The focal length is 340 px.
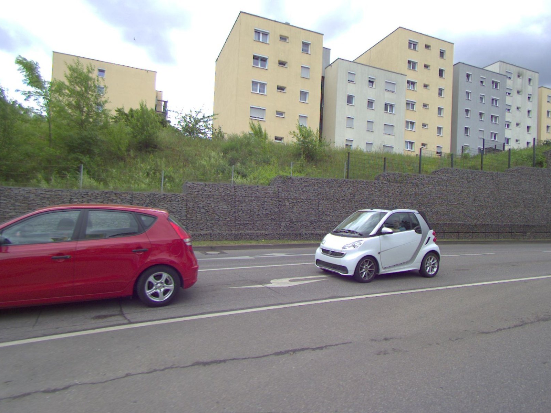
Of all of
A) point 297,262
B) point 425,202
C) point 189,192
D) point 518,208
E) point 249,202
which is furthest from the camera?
point 518,208

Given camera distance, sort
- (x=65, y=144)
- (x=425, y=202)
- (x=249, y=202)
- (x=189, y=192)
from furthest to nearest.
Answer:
(x=425, y=202)
(x=65, y=144)
(x=249, y=202)
(x=189, y=192)

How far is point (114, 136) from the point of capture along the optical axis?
16201 mm

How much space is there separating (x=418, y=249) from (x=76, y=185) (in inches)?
469

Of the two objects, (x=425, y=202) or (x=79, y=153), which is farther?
(x=425, y=202)

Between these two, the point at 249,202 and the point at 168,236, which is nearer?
the point at 168,236

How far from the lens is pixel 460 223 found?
18.6 m

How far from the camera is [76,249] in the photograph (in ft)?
14.7

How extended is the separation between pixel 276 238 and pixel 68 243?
9372mm

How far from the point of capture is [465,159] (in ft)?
77.4

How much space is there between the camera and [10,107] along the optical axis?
504 inches

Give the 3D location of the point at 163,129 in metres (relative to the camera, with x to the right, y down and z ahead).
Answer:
(-6.73, -4.43, 20.30)

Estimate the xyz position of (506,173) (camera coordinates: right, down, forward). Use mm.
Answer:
(14011, -1927, 20827)

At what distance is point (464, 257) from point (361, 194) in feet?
21.9

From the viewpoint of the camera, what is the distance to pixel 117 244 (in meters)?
4.71

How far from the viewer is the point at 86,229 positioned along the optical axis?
4537mm

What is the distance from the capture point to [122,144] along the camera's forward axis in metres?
16.1

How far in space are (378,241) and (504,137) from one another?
209 ft

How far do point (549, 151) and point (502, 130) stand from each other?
129ft

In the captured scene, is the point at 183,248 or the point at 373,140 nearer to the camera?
the point at 183,248

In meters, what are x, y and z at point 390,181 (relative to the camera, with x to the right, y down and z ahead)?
(5.87, -1.24, 17.43)

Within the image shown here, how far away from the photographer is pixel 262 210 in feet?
47.8

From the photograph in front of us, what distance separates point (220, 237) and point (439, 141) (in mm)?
44061
